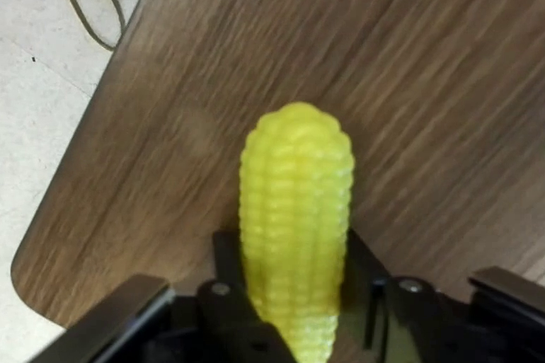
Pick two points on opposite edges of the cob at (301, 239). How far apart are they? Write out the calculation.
True size ≈ 3.2 cm
Edge pixels: (239, 234), (346, 244)
Apparent size = √((346 − 239)² + (244 − 234)²) = 107 px
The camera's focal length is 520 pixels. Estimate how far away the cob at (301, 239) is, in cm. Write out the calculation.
Distance = focal length × true size ÷ apparent size = 520 × 3.2 ÷ 107 = 15.6 cm
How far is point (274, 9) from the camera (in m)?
0.157
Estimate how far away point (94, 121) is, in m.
0.177
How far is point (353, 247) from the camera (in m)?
0.163
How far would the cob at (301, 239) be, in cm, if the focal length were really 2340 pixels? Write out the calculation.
Distance = focal length × true size ÷ apparent size = 2340 × 3.2 ÷ 107 = 70.0 cm
